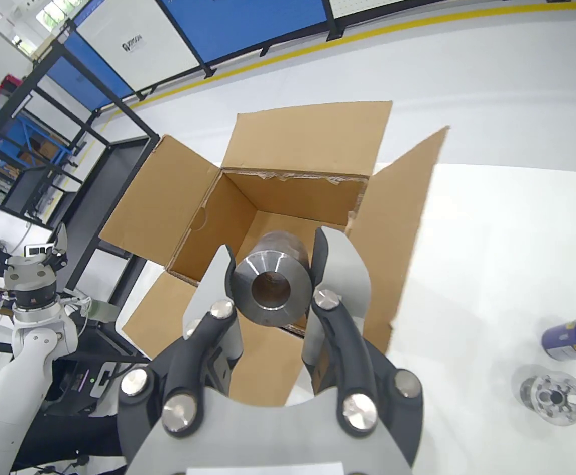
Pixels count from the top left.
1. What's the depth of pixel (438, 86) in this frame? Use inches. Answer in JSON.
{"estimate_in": 54.8}
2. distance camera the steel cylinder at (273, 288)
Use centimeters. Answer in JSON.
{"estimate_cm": 11.6}
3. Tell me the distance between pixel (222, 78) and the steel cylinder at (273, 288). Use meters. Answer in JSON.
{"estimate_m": 3.099}
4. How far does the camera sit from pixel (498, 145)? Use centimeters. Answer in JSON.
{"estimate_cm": 109.4}
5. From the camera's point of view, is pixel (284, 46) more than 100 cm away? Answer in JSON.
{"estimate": true}
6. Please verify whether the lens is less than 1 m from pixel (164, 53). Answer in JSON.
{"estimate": false}
